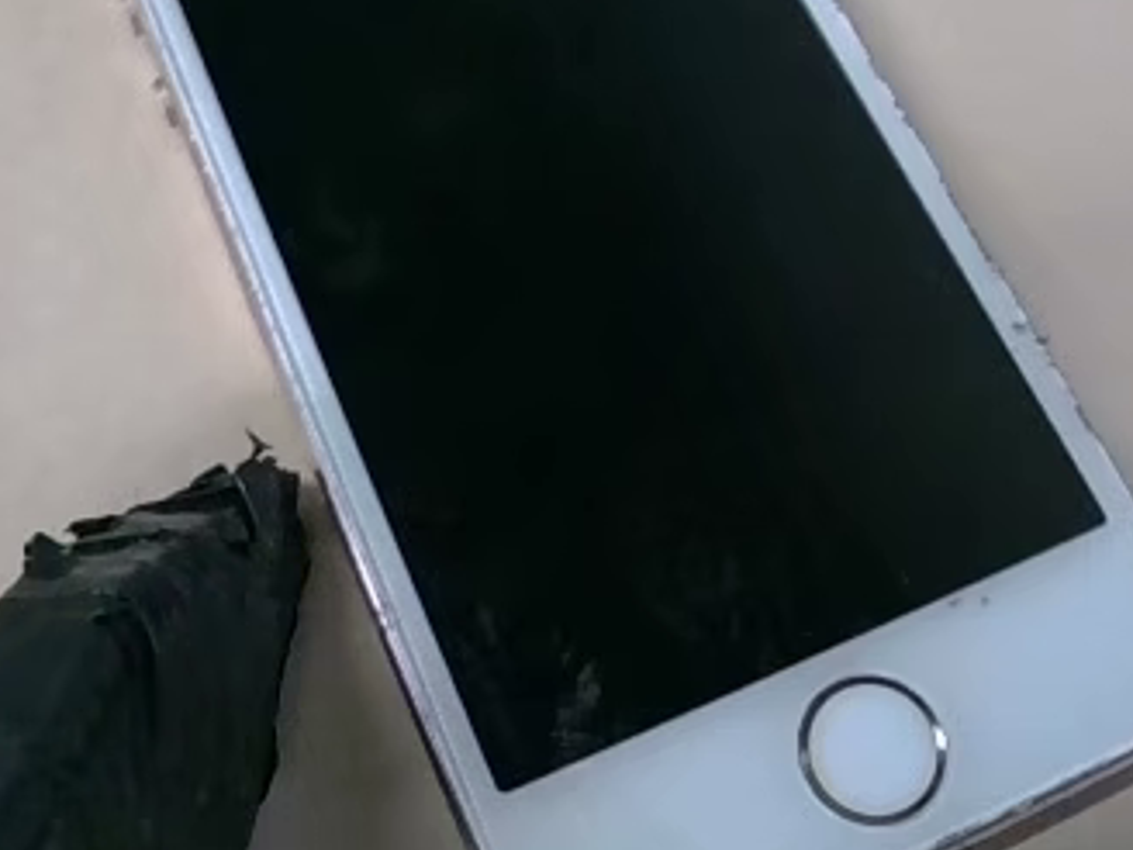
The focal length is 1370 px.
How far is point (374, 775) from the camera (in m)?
0.097
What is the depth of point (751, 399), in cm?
10.5
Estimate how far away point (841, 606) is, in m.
0.099
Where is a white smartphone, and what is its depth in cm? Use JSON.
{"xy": [775, 589], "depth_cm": 9.9}
